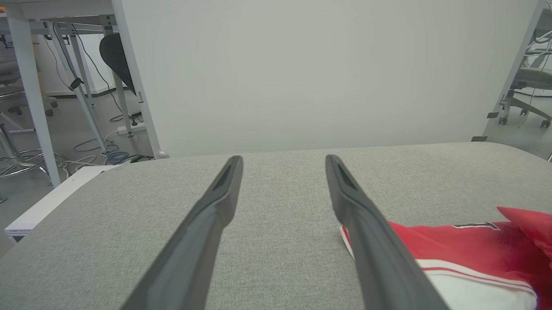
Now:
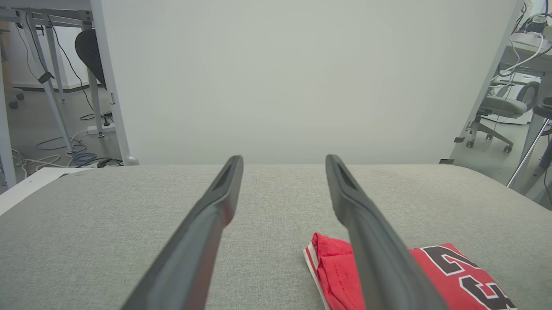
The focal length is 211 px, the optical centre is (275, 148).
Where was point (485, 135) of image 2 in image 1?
[520, 110]
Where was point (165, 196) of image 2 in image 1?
[200, 184]
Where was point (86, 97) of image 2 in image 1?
[114, 100]
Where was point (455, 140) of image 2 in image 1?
[488, 116]
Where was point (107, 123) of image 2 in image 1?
[135, 123]
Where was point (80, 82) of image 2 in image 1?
[107, 86]
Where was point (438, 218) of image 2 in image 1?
[475, 195]
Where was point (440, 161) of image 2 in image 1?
[473, 138]
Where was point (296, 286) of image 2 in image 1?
[334, 263]
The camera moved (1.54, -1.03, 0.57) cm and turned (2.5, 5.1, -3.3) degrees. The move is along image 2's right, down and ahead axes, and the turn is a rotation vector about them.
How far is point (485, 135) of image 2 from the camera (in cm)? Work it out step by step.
Match in image 1: (520, 110)
Lens distortion: too large to triangulate
Depth by eye ≈ 237.7 cm
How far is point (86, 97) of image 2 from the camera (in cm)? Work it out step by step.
Match in image 1: (114, 100)
Lens distortion: too large to triangulate
Depth by eye ≈ 223.7 cm
